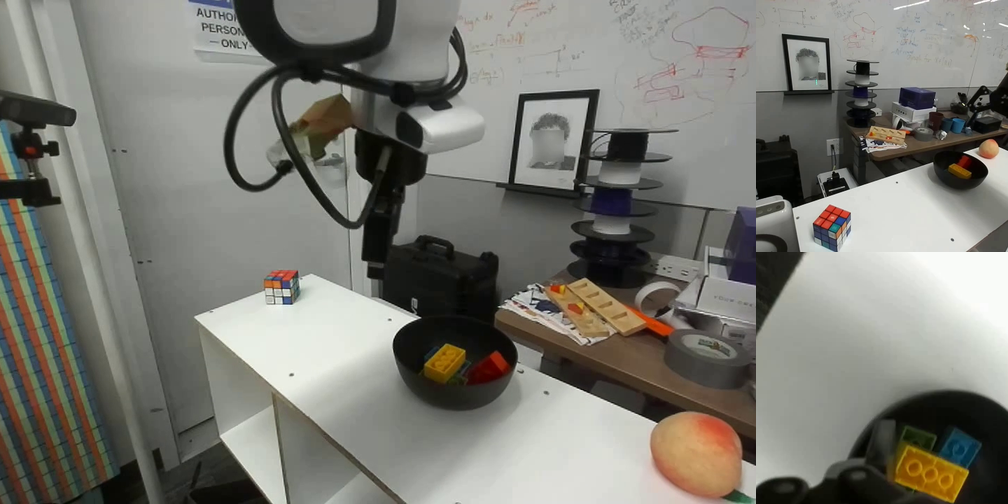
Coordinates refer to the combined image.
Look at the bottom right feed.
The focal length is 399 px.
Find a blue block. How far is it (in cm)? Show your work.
Position in the image: (960, 448)
Edge pixels: (942, 439), (976, 456)
Span in pixels = √((976 - 942)² + (456 - 439)²) = 38 px
True span ≈ 3.7 cm
Distance from the camera = focal length · true span / span in pixels = 399 · 3.7 / 38 = 38.9 cm
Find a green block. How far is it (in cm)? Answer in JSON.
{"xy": [918, 438], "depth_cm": 34.6}
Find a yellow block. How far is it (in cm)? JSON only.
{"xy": [932, 476], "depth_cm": 33.5}
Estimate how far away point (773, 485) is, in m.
0.105
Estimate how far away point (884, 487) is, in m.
0.108
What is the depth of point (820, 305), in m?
0.323
